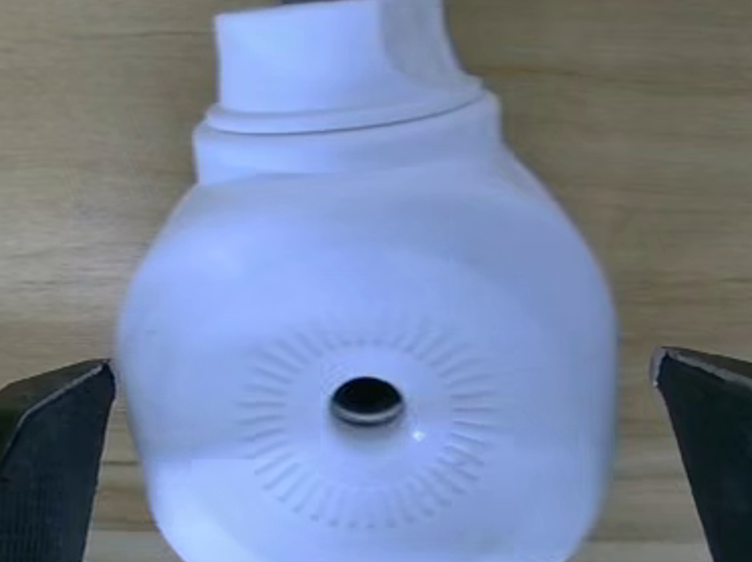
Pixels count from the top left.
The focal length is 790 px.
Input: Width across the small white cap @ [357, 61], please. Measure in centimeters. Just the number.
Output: 1.3
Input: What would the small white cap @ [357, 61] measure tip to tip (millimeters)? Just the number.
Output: 25
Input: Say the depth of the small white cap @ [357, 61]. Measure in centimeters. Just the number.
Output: 8.0
